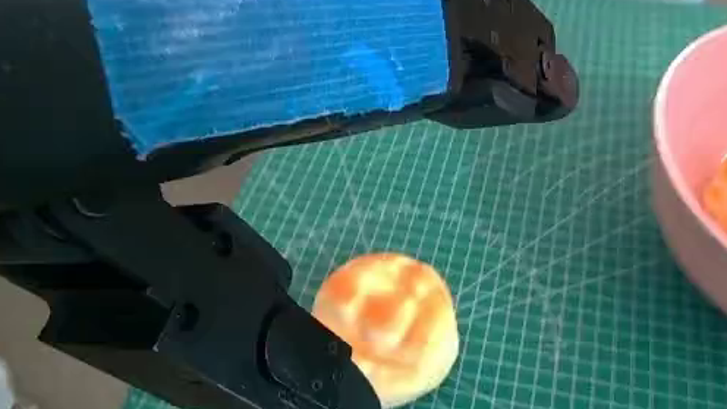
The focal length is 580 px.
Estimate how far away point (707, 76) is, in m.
0.32
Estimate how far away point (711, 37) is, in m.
0.30
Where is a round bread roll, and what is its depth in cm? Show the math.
Pixel: (387, 304)
Edges: (352, 261), (440, 380)
Size in the image = sqrt((440 - 352)**2 + (380 - 261)**2) = 148 px
Physical size ~ 7.3 cm
Depth = focal length * physical size / size in the image = 580 * 7.3 / 148 = 28.6 cm
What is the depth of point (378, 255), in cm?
29.6
